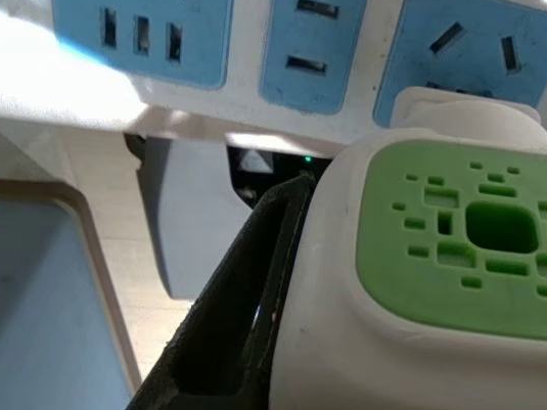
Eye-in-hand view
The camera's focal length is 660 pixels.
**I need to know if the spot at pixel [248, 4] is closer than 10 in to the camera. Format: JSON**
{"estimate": true}

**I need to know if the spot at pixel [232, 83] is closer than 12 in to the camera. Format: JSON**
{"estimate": true}

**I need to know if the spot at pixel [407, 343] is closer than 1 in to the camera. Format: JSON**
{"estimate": false}

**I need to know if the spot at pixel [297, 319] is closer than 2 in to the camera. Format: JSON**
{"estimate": false}

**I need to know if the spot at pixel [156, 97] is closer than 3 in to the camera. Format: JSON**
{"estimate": false}

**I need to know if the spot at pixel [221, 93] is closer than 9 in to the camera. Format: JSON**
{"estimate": true}

